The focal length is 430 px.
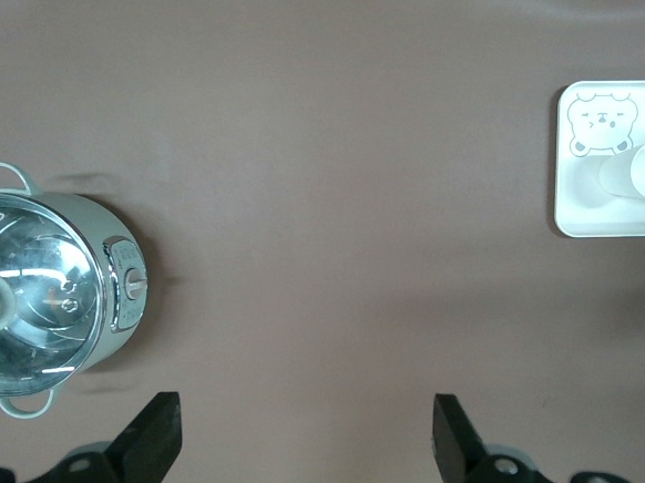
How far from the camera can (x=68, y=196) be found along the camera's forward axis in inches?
22.17

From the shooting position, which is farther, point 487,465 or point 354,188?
point 354,188

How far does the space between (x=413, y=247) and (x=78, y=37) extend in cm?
56.0

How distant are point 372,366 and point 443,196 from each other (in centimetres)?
27.3

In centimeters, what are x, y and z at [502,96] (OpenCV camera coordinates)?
(25.8, -20.7, 61.3)

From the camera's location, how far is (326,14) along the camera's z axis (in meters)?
0.608

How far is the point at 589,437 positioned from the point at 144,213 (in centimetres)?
75.7

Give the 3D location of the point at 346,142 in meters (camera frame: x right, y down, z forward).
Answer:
(0.034, -0.142, 0.619)

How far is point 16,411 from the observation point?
0.530 m

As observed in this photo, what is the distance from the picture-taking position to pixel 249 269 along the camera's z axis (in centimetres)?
63.3

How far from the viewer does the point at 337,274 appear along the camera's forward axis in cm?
63.2

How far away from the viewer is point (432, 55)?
610 mm

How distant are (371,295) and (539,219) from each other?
0.888 ft

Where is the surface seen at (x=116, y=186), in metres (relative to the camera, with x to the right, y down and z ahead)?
(-0.296, -0.079, 0.627)

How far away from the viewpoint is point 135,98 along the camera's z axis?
61.8 centimetres

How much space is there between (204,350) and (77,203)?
26.7 centimetres

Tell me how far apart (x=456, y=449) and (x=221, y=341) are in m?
0.564

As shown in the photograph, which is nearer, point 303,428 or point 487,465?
point 487,465

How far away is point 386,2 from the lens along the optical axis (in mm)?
606

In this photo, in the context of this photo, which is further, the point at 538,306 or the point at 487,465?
the point at 538,306

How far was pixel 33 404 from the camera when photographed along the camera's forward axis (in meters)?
0.630
